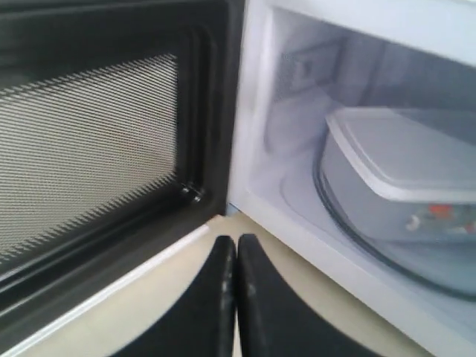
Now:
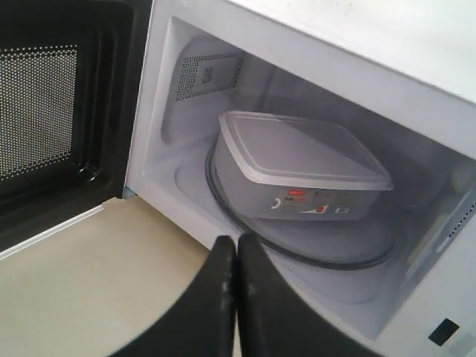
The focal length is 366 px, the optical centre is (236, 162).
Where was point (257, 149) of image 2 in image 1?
[382, 155]
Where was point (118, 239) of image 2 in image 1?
hidden
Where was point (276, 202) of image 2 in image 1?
[413, 221]
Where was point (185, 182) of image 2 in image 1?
[292, 196]
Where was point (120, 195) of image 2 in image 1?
[224, 213]
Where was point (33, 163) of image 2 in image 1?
[137, 188]
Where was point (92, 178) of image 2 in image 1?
[198, 199]
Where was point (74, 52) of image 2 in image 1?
[172, 64]
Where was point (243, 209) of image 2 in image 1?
[369, 228]
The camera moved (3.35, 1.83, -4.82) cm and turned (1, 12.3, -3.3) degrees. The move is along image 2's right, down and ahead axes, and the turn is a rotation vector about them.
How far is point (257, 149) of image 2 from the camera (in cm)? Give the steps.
Same point in image 1: (382, 155)
Lens distortion: small
With the camera's turn undone = (382, 155) rotated by (-1, -12.3, 3.3) degrees = (297, 167)
Parallax in x = 297 − 257 = 40 px
Pixels from centre = 297 − 236 = 61 px
Depth = (focal length × move right − pixels from centre × move ahead) / parallax = (366 × 3.35 − 61 × (-4.82)) / 40 = (1226.1 − (-294.02)) / 40 = 1520.12 / 40 = 38.0 cm
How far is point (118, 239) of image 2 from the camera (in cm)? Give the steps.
Same point in image 1: hidden, so can't triangulate
Estimated depth ≈ 38.4 cm
